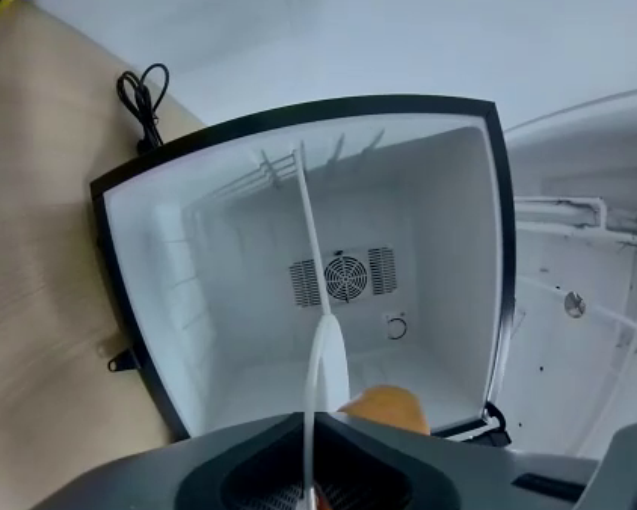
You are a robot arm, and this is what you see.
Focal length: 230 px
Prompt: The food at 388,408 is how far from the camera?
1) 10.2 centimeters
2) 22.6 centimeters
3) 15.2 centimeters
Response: 1

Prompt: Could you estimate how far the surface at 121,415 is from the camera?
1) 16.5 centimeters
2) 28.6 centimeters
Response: 1

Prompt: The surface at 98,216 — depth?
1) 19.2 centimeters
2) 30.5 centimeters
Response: 1

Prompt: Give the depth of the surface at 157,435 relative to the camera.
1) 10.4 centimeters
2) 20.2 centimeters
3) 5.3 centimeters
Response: 2

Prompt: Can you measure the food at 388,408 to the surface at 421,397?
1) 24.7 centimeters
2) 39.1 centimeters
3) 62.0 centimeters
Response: 1

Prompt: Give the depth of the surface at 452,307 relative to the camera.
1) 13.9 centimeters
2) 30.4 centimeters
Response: 2

